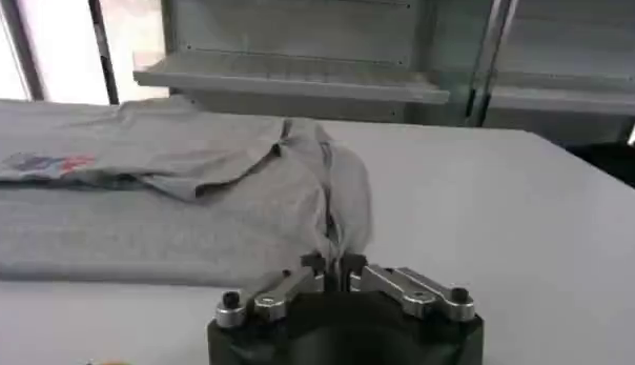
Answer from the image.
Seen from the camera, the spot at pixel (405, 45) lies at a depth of 4.3ft.
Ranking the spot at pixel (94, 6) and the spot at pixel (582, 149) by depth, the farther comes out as the spot at pixel (582, 149).
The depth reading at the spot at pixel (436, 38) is 4.1ft.
